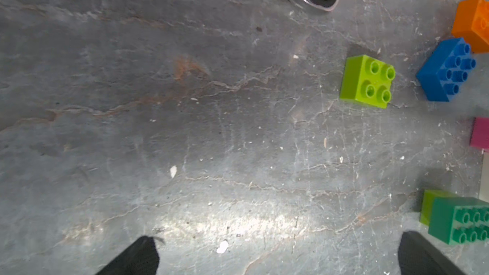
Q1. For the orange brick at pixel <480, 24> and the lime brick at pixel <369, 76>, which is farther from the gripper's fingertips?
A1. orange brick

Q2. To head to the orange brick at pixel <480, 24>, should the blue brick at pixel <442, 76> move down or up in the image?
A2. up

Q3. Would advancing the gripper 6cm along its pointing direction carry the fingertips beyond the point level with the blue brick at pixel <442, 76>? Yes or no?
A3. No

Q4. To open up space between the gripper and the blue brick at pixel <442, 76>, which way should the gripper move sideways?
A4. left

